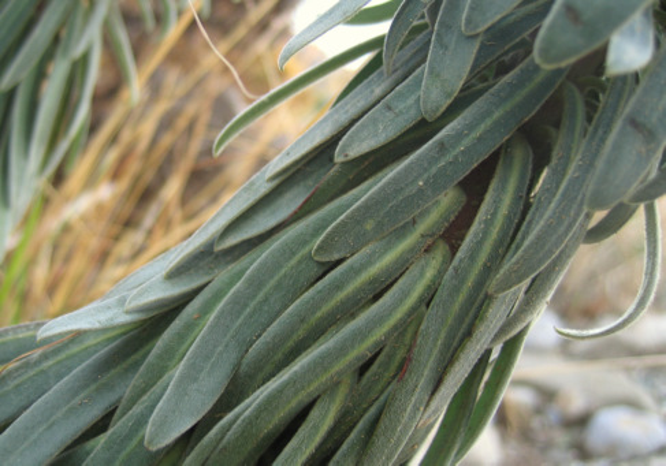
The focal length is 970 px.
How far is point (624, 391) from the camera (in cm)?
47.7
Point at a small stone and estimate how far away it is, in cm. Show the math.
Pixel: (521, 406)
Edges: (514, 429), (527, 386)
Apparent span = √((527 - 514)² + (429 - 386)²) = 45 px
Actual span ≈ 2.2 cm
Distance = focal length × actual span / apparent span = 970 × 2.2 / 45 = 47.4 cm
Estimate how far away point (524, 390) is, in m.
0.494
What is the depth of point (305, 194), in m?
0.215
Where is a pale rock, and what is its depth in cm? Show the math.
Pixel: (580, 387)
Edges: (514, 373), (657, 403)
Apparent span = √((657 - 514)² + (403 - 373)²) = 146 px
Actual span ≈ 7.2 cm
Distance = focal length × actual span / apparent span = 970 × 7.2 / 146 = 47.8 cm
